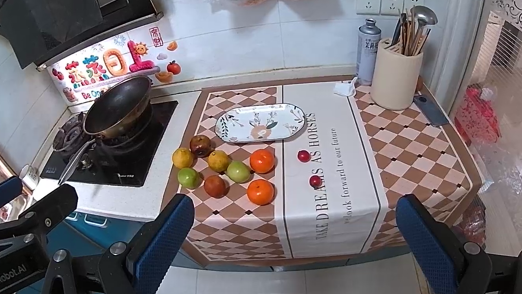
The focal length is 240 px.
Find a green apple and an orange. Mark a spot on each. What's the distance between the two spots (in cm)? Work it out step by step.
Green apple: pixel (238, 172), depth: about 59.6 cm
Orange: pixel (260, 191), depth: about 55.4 cm
Difference in the image plane: about 7.2 cm
Depth difference = 59.6 - 55.4 = 4.2 cm
Distance = sqrt(difference in the image plane^2 + depth difference^2) = sqrt(7.2^2 + 4.2^2) = 8.3 cm
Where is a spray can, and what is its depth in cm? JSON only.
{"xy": [369, 35], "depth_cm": 75.5}
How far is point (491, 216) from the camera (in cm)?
87.7
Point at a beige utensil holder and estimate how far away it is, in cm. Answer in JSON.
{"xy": [395, 76], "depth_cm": 69.5}
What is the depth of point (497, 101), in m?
0.706
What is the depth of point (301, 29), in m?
0.820
